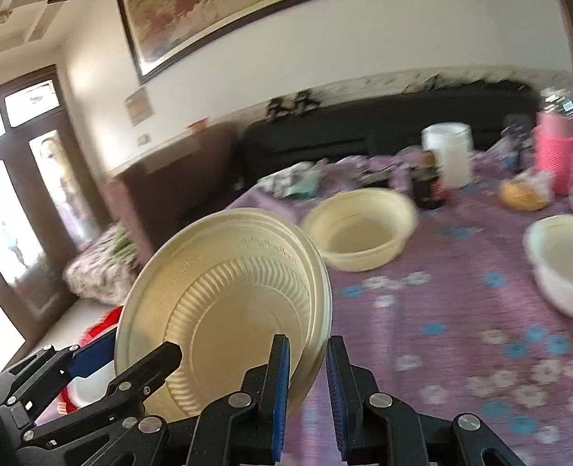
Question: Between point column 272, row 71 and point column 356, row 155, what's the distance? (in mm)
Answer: 811 mm

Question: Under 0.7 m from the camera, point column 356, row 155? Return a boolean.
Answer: false

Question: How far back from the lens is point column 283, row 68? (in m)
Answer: 1.666 m

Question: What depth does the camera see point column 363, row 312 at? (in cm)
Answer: 28.7 cm

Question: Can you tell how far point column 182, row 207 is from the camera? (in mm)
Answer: 1571 mm

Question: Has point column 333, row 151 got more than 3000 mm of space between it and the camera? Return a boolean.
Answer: false

